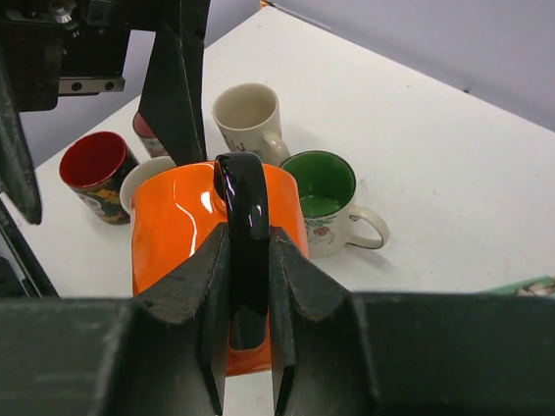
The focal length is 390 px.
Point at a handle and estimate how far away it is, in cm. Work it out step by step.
Position in the image: (244, 209)
Edges: (238, 152), (254, 348)
Apparent span = sqrt((254 - 238)^2 + (348 - 152)^2) = 197 px
Physical span: about 7.1 cm
Distance = focal length * physical span / apparent span = 390 * 7.1 / 197 = 14.1 cm
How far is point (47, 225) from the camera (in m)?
0.648
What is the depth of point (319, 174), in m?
0.531
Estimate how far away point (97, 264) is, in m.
0.588
